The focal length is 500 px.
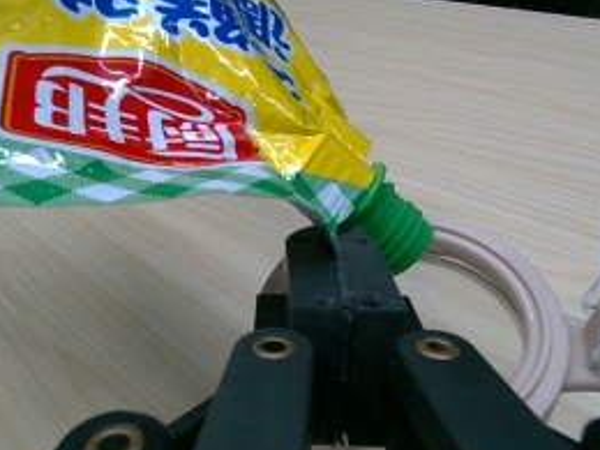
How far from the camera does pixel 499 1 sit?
6.060 ft

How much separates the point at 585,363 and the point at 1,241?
33.9 centimetres

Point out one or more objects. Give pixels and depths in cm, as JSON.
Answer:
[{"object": "green spout", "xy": [388, 229], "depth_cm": 11.2}, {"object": "beige round container", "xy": [497, 294], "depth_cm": 14.5}]

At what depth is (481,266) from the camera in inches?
5.66

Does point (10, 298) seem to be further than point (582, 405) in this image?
Yes

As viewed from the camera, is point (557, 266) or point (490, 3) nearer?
point (557, 266)

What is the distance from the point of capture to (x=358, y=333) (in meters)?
0.078

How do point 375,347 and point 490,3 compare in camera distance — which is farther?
point 490,3

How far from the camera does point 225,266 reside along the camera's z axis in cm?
28.5

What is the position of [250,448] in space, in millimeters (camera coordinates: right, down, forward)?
(-5, 24, 53)

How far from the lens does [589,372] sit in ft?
0.388

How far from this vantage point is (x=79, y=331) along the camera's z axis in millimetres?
260

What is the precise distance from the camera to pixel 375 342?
0.078 metres

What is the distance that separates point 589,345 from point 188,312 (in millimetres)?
193

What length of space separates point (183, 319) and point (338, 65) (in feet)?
1.006

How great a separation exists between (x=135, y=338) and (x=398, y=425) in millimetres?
206

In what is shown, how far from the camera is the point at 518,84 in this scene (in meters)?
0.409

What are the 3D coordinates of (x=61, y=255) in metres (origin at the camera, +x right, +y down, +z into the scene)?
(-0.150, 0.019, 0.309)
